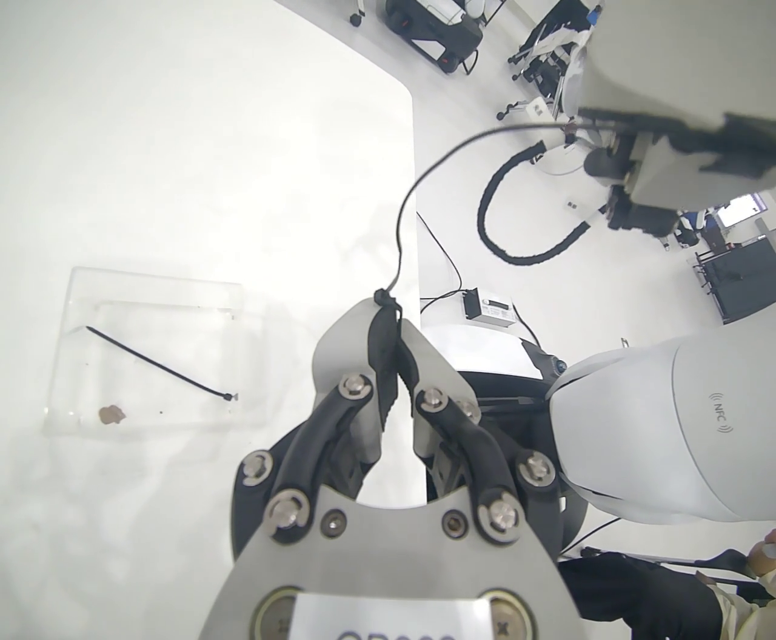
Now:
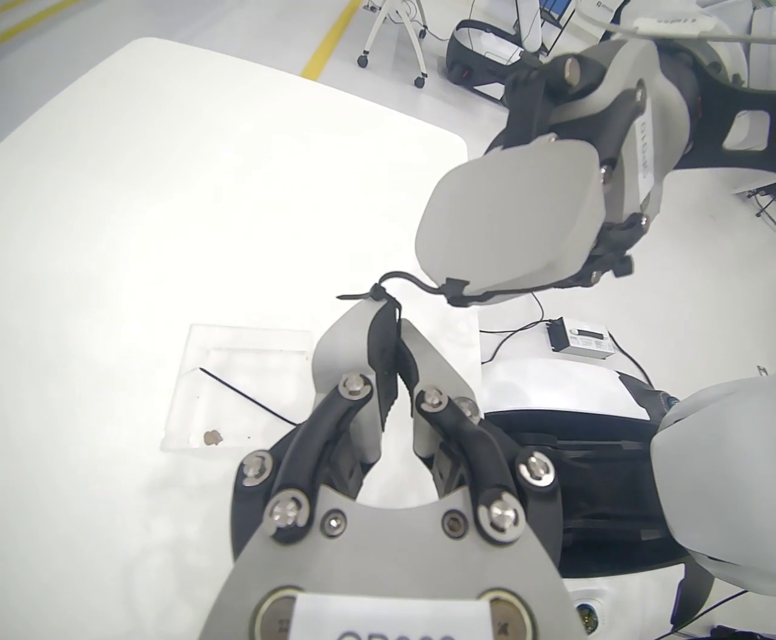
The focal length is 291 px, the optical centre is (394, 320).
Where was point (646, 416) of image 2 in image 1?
[540, 376]
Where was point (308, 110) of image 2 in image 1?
[232, 15]
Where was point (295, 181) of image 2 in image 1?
[213, 99]
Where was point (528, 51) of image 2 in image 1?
[469, 16]
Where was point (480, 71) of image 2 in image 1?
[420, 24]
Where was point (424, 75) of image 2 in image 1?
[361, 13]
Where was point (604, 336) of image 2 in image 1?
[509, 306]
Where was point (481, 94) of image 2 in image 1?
[418, 49]
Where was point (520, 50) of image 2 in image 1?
[462, 12]
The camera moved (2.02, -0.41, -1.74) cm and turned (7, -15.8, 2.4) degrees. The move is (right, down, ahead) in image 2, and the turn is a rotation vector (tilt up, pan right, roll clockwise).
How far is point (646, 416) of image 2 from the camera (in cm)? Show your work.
Same point in image 1: (540, 376)
Lens distortion: too large to triangulate
Depth ≈ 64.7 cm
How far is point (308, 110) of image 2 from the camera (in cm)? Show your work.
Same point in image 1: (232, 15)
Lens distortion: too large to triangulate
Depth ≈ 44.8 cm
